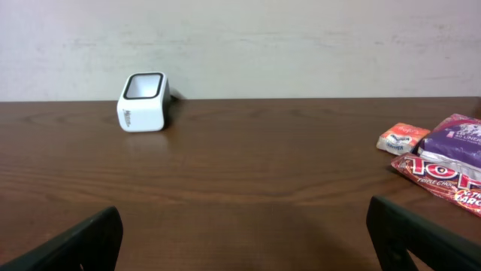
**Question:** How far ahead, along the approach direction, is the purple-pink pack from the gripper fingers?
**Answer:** 22.2 cm

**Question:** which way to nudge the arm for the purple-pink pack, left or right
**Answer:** right

